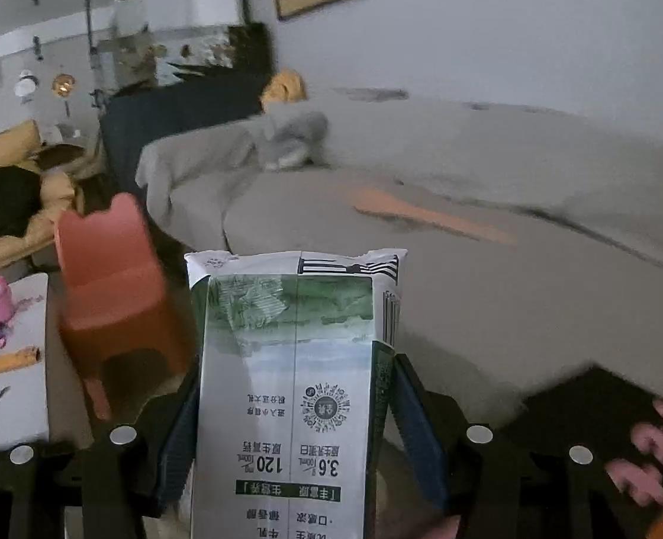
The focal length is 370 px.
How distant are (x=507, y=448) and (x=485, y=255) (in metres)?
0.677

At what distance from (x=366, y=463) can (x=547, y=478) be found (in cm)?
4.9

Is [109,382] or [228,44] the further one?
[228,44]

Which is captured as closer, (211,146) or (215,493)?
(215,493)

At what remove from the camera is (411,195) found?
1.030 meters

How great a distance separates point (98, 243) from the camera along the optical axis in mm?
967

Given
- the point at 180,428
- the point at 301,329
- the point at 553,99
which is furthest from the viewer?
the point at 553,99

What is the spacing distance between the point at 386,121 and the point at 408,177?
22.6cm

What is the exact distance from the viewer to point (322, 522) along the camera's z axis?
81 mm

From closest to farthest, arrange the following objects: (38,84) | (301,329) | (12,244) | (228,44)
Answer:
1. (301,329)
2. (12,244)
3. (228,44)
4. (38,84)

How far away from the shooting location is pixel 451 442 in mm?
75

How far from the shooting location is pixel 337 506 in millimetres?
84

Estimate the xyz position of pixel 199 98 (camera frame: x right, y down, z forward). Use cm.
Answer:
(-68.5, -91.2, 170.5)

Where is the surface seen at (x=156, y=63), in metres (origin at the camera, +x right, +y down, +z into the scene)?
(-0.934, -1.144, 1.614)

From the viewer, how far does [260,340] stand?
10.3 cm

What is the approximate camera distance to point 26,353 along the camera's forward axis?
513mm

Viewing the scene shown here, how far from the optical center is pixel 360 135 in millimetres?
1332

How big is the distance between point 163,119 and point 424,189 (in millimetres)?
1329

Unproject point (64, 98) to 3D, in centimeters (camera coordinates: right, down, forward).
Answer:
(-363.0, -240.6, 366.0)

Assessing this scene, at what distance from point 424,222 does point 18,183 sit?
6.322 feet

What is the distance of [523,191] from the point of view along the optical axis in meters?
0.907

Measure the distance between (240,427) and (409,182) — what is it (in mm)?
1204

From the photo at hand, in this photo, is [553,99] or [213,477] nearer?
[213,477]
